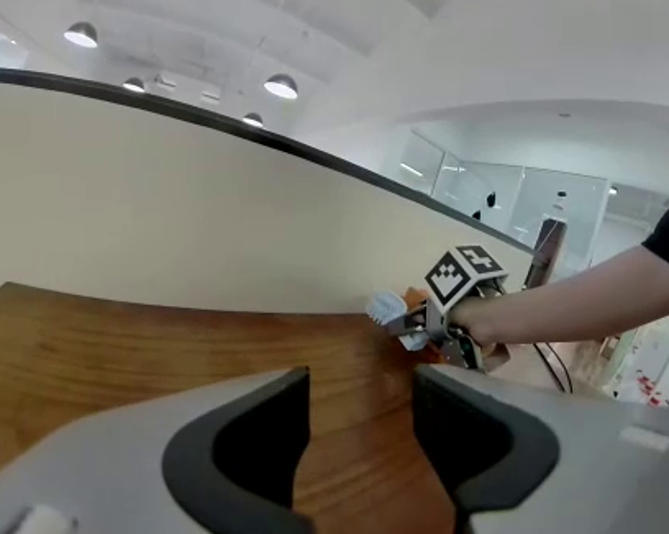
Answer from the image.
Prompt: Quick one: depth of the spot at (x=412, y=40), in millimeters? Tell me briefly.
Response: The z-distance from the camera to the spot at (x=412, y=40) is 2435 millimeters.

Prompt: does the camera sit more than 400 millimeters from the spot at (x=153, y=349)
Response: No.

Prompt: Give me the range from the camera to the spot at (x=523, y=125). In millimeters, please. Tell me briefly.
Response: The camera is separated from the spot at (x=523, y=125) by 2679 millimeters.

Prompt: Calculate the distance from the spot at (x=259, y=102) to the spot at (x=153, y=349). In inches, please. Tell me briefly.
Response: The spot at (x=259, y=102) and the spot at (x=153, y=349) are 215.2 inches apart.

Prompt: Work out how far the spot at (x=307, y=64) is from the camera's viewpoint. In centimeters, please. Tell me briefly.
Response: Seen from the camera, the spot at (x=307, y=64) lies at a depth of 357.4 centimeters.

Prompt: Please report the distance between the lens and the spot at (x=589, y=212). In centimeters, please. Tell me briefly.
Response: In camera coordinates, the spot at (x=589, y=212) has a depth of 208.7 centimeters.

